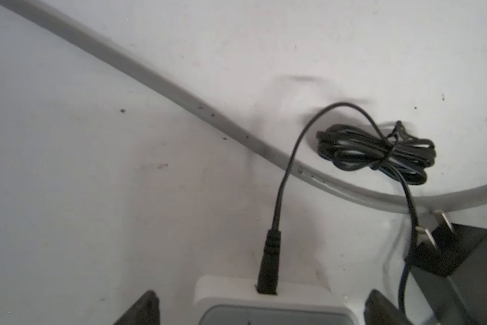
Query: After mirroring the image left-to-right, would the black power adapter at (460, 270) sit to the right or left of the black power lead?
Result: left
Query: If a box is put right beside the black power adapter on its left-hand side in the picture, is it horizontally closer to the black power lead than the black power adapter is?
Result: yes
